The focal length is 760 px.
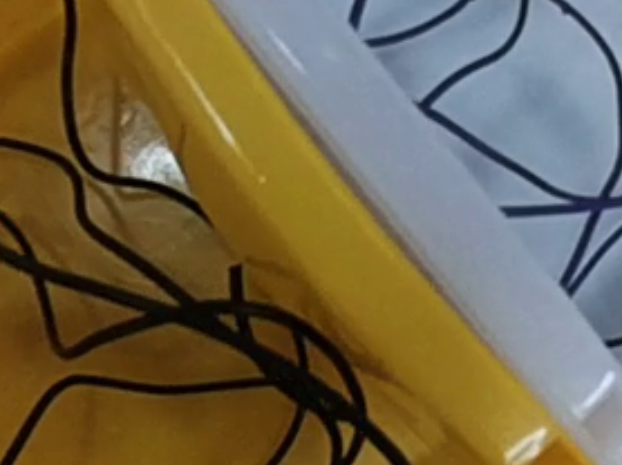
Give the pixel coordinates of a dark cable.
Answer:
(544, 36)

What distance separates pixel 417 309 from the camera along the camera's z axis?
0.290ft

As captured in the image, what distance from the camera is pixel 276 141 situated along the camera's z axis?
0.087 m

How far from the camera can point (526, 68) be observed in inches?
6.64

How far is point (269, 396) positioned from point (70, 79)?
0.079m

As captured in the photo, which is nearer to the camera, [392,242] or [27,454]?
[392,242]

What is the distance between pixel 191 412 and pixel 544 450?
0.292 feet

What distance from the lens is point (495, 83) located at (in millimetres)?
168

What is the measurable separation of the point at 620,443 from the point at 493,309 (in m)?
0.025

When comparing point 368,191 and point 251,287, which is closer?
point 368,191

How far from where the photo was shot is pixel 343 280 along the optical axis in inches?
3.45

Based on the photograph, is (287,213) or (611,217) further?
(611,217)

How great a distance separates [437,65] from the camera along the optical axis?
166 millimetres

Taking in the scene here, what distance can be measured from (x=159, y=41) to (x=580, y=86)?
0.117 m

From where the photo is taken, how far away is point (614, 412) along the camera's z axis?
3.49 inches

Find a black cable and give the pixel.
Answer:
(50, 349)

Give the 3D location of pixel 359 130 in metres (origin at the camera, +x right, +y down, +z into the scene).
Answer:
(0.006, -0.012, 0.088)

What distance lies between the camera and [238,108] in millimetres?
87

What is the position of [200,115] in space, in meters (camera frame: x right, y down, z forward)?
(-0.013, -0.013, 0.087)
